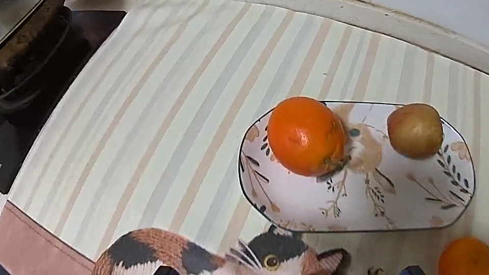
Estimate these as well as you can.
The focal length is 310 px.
<question>Tapping the oval plate at (383, 189) on its left edge sends it which way, toward the centre or away from the centre of the image?</question>
<answer>Away from the centre.</answer>
<question>If the two vertical halves of the frame changed places, would the part of the oval plate at (383, 189) be found to the left of the centre line?</question>
<answer>Yes.</answer>
